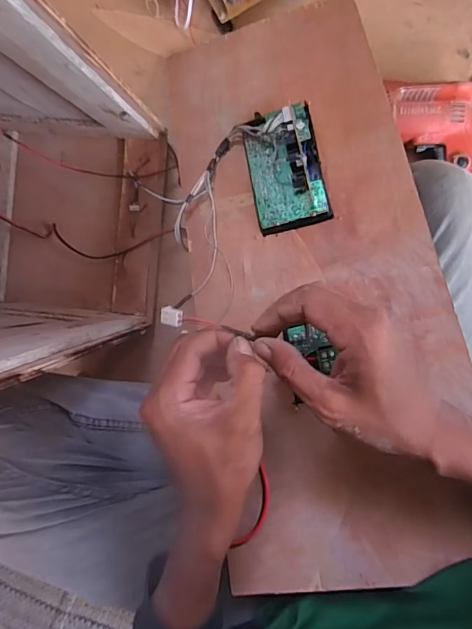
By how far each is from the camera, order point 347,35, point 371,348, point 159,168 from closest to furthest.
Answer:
point 371,348, point 347,35, point 159,168

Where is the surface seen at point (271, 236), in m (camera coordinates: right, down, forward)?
(0.038, -0.087, 0.457)

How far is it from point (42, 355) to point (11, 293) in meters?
0.297

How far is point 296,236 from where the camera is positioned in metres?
0.448

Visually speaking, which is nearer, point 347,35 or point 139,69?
point 347,35

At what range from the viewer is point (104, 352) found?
2.118ft

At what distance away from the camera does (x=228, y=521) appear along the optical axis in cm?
30.9

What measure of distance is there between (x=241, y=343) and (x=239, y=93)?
0.346 meters

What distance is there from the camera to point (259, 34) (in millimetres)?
508

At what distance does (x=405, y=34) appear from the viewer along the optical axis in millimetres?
513

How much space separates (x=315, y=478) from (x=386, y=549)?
77 mm

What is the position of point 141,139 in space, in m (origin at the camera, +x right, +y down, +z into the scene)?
(-0.123, -0.230, 0.541)

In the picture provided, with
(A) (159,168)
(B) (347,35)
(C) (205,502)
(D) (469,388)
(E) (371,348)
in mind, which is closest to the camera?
(E) (371,348)

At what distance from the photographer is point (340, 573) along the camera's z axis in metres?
0.387

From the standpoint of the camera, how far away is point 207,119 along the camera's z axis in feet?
1.657

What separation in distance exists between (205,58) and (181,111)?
0.087 m

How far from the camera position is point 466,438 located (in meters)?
0.300

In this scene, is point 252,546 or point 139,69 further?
point 139,69

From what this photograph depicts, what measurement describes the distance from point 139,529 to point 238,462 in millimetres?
187

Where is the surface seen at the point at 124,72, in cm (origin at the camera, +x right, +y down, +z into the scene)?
(-15.2, -33.1, 55.5)

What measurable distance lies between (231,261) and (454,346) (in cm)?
23.2

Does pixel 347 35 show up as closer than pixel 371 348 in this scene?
No

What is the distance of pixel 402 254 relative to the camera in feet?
1.351
